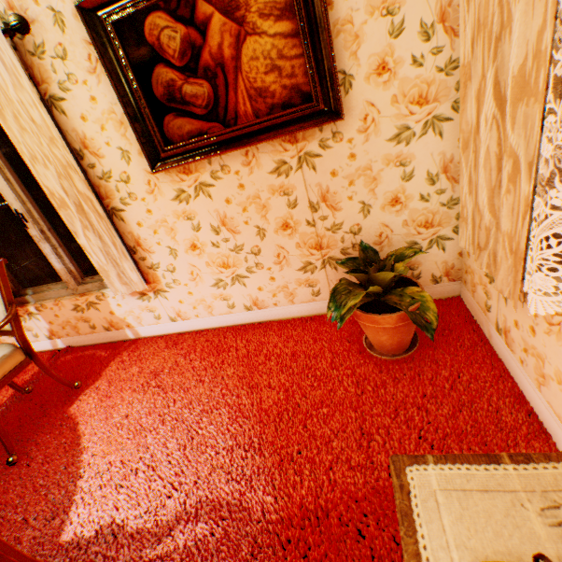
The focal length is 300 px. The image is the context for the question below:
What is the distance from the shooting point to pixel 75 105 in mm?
2089

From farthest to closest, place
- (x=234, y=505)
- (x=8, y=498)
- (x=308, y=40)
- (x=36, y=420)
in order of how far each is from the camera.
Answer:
(x=36, y=420) → (x=8, y=498) → (x=308, y=40) → (x=234, y=505)

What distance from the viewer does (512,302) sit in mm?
1314

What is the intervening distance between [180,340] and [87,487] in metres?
1.32

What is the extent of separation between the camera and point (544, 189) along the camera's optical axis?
147 centimetres

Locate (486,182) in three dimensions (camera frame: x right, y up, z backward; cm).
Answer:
(97, 46, -137)

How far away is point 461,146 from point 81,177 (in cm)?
254

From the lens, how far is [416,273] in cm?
236

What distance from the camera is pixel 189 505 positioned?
5.24 ft

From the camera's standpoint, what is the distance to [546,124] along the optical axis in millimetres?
1332

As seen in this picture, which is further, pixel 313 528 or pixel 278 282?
pixel 278 282

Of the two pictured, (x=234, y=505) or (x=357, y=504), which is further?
(x=234, y=505)

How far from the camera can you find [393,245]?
2262 millimetres

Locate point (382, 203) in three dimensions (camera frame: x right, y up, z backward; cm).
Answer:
(73, 56, -211)

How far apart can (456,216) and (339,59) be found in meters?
1.28

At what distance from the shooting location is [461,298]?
235cm

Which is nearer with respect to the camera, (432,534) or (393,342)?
(432,534)

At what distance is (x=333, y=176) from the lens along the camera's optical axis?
81.6 inches

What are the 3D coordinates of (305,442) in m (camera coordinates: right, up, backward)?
(0.14, -0.91, -1.71)

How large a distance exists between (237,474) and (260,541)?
0.35m

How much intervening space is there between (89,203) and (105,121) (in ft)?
2.04

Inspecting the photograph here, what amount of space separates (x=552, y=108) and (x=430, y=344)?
1.45 m

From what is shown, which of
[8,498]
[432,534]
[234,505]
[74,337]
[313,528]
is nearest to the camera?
[432,534]
